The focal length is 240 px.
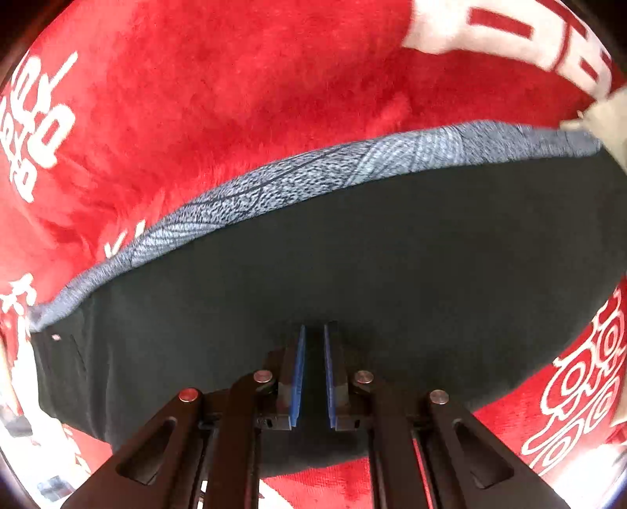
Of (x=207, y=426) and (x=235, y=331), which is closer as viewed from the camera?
(x=207, y=426)

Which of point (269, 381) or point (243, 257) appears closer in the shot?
point (269, 381)

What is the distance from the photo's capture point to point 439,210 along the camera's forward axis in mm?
129

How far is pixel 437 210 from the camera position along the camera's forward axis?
130 mm

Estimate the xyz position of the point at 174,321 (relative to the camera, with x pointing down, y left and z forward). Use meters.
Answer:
(0.035, 0.089, 0.132)

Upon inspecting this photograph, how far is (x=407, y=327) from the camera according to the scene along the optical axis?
0.386ft

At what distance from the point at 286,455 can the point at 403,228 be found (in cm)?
14.9

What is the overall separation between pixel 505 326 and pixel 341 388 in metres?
0.110

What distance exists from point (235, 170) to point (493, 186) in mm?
181

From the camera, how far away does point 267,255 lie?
13.5 cm

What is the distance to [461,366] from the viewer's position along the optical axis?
108 millimetres

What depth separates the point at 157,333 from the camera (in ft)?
0.438

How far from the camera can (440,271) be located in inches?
4.77

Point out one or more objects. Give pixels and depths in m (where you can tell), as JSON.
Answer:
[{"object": "dark pants", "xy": [392, 255], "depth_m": 0.128}, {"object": "red fleece blanket", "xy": [235, 98]}]

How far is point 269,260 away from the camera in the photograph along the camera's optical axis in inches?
5.29

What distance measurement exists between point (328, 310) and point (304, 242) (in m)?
0.040

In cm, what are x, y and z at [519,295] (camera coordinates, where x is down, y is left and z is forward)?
(1.8, -12.6, 10.9)
